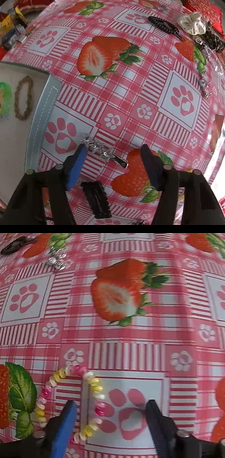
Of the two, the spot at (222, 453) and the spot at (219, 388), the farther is the spot at (219, 388).
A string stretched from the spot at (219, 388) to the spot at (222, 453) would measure 8.4 centimeters.
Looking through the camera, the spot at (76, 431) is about 12.3 centimeters away.
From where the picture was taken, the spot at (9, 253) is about 20.9 centimeters away.
